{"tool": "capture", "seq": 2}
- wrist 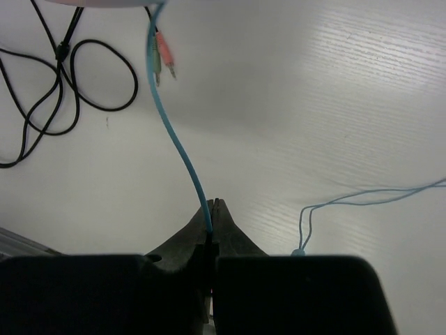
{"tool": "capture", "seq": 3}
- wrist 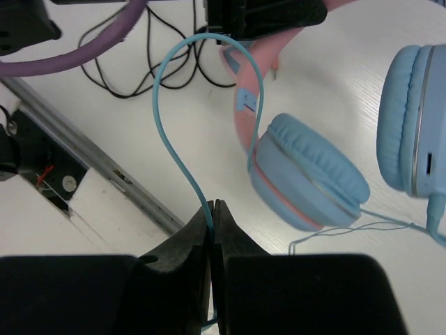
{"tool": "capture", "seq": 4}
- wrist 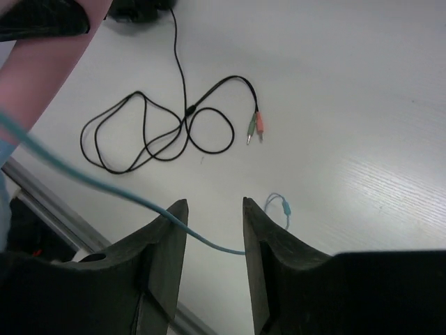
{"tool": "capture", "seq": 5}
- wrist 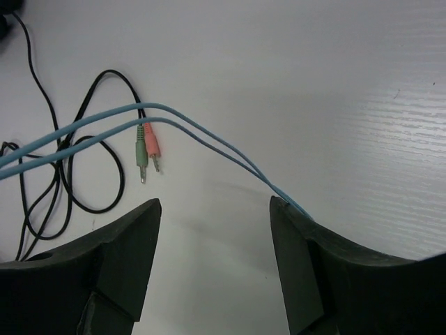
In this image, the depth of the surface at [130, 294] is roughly 104 millimetres.
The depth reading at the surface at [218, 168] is 193 millimetres.
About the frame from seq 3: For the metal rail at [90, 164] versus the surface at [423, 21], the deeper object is the metal rail at [90, 164].
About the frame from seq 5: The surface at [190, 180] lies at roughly 203 millimetres from the camera.
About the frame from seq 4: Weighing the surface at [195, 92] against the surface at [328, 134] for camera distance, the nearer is the surface at [328, 134].
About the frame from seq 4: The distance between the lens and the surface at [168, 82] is 485 millimetres.
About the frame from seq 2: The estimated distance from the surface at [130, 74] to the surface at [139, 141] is 71 millimetres.
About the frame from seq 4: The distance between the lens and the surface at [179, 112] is 459 millimetres.
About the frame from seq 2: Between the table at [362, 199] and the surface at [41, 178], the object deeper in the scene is the surface at [41, 178].
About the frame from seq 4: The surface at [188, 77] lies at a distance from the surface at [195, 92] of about 35 millimetres.
